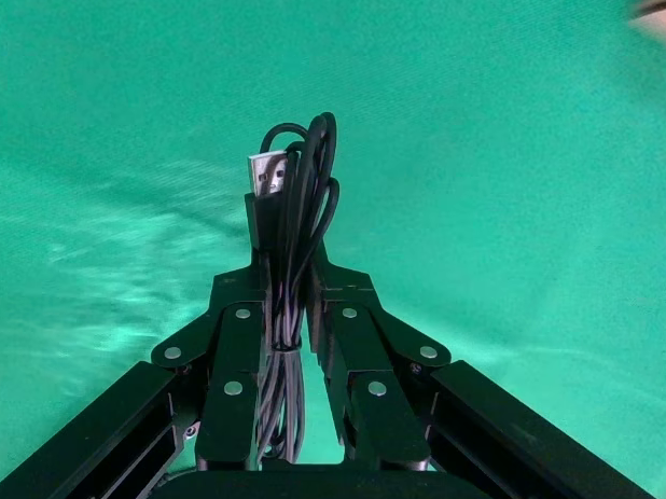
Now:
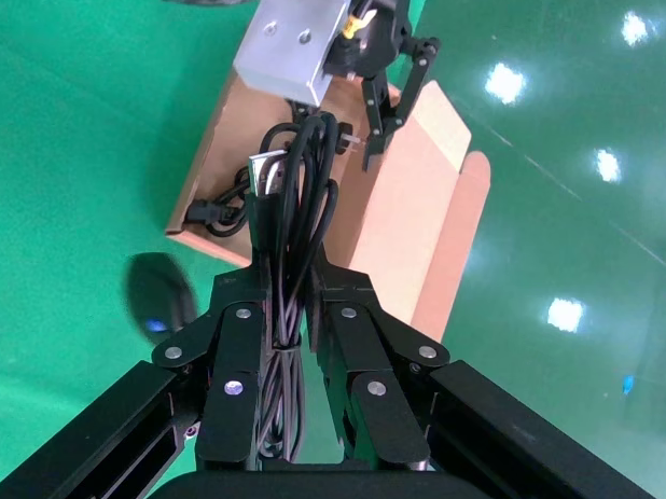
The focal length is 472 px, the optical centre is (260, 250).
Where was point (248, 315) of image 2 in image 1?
on the gripper
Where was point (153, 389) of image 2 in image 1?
on the gripper
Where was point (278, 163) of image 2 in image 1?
on the gripper
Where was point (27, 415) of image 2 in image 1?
hidden
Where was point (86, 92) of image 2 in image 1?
out of view
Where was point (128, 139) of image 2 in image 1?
out of view
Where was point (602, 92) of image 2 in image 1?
out of view
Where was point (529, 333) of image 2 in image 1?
out of view
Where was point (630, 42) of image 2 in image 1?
out of view
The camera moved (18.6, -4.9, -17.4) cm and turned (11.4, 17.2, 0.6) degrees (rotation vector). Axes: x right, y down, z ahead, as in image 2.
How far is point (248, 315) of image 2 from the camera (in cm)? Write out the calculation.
In image 1: it moves with the camera, so can't triangulate
Depth by eye ≈ 11.3 cm
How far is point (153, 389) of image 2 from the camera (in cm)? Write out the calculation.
In image 1: it moves with the camera, so can't triangulate
Depth by eye ≈ 9.1 cm
